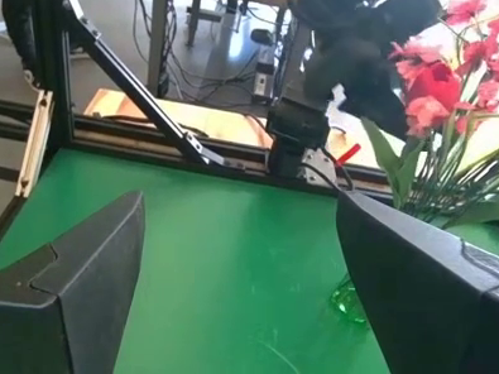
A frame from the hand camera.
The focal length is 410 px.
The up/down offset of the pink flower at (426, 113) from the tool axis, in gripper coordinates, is 2.8 cm down.
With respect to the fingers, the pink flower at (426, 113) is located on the right.
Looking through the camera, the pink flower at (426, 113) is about 29.5 cm away.
